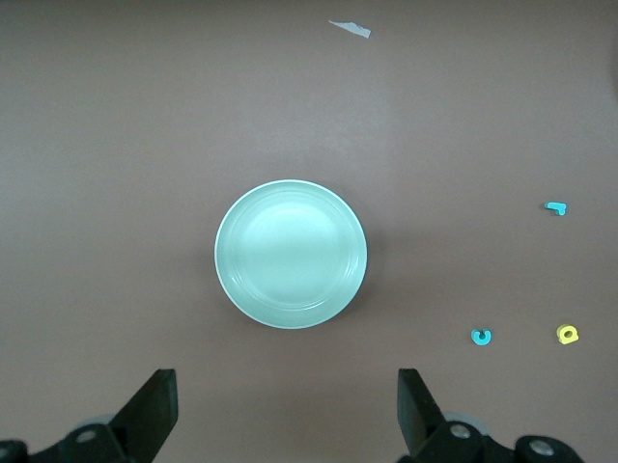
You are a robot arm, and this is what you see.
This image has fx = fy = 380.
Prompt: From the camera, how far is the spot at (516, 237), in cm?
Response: 50.8 centimeters

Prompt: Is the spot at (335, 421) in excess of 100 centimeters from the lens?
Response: no

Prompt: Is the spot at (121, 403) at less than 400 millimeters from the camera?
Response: no

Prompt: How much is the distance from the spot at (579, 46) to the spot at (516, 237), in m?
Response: 0.254 meters

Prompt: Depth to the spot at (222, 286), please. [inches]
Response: 19.3 inches

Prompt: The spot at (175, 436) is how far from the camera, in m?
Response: 0.553 meters

